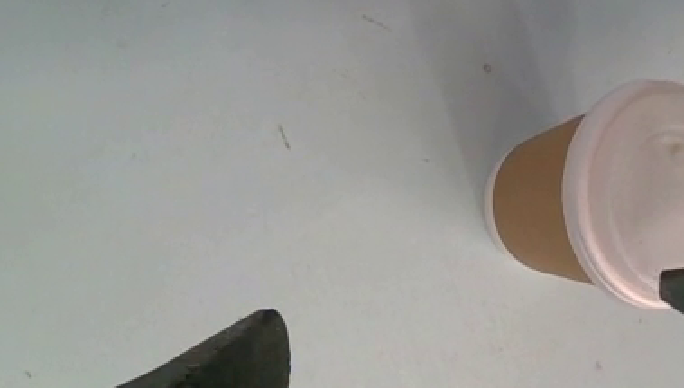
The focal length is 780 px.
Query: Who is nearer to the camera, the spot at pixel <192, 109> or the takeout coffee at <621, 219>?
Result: takeout coffee at <621, 219>
